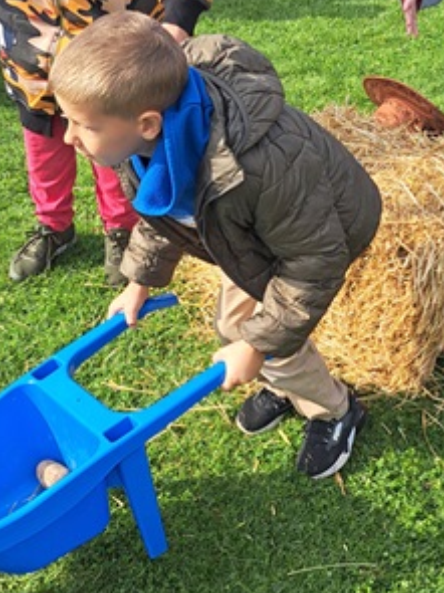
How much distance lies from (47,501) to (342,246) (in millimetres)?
967

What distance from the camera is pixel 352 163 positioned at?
271 centimetres

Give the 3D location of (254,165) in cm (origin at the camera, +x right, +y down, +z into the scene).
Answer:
(8, -31, 225)

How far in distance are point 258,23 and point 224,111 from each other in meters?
5.25

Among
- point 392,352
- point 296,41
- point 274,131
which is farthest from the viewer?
point 296,41

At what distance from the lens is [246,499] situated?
3137 mm

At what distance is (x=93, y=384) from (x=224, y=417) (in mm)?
509

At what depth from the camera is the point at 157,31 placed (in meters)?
2.15

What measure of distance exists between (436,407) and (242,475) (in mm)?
798

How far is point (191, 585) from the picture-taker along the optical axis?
9.31 feet

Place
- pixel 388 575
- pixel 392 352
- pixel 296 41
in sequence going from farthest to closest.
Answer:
pixel 296 41 > pixel 392 352 > pixel 388 575

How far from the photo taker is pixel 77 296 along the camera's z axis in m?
4.05

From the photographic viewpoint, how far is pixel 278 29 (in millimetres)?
7112

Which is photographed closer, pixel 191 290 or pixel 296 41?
pixel 191 290

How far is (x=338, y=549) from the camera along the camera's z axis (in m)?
2.97

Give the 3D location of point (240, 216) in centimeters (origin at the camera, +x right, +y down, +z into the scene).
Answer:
(4, -20, 236)

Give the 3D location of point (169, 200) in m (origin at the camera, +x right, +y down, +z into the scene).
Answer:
(-0.13, -0.23, 2.30)

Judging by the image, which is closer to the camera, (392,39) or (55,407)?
(55,407)

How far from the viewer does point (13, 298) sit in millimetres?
4040

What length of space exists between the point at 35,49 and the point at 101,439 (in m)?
1.64

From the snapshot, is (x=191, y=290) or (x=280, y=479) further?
(x=191, y=290)

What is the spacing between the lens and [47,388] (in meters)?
2.70

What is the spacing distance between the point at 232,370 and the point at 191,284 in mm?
1675
